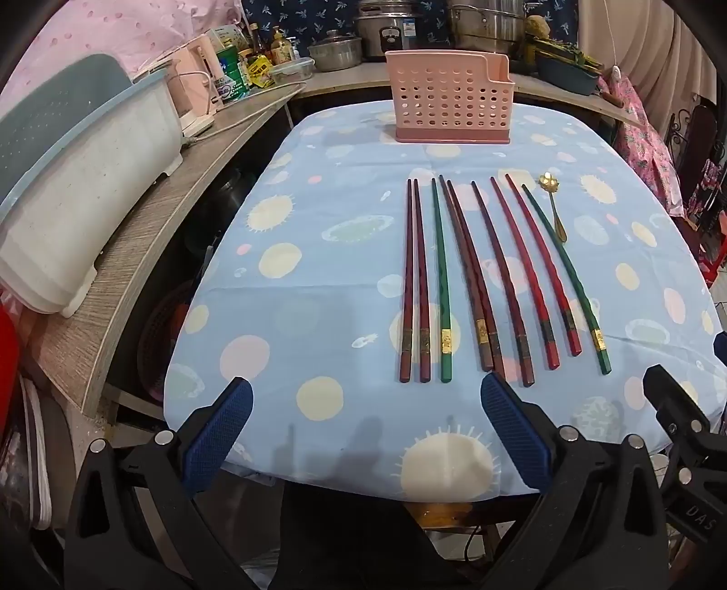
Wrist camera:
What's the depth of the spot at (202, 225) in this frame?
approx. 22.3 in
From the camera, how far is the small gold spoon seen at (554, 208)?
approx. 10.3 in
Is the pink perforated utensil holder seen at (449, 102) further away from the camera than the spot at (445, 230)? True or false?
true
